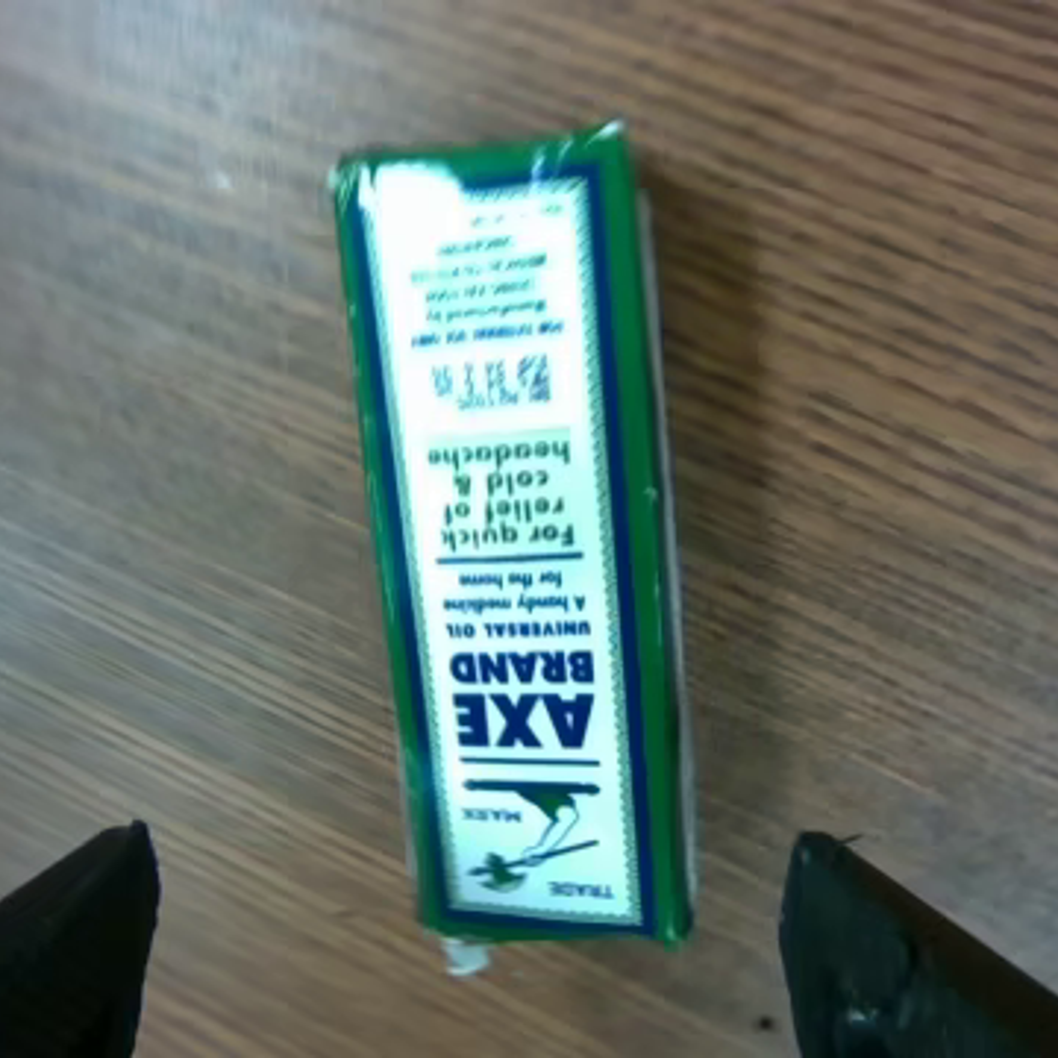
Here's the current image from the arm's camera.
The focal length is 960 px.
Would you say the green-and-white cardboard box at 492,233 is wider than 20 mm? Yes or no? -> yes
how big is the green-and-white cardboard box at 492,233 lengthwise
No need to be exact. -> Estimated 91 mm.
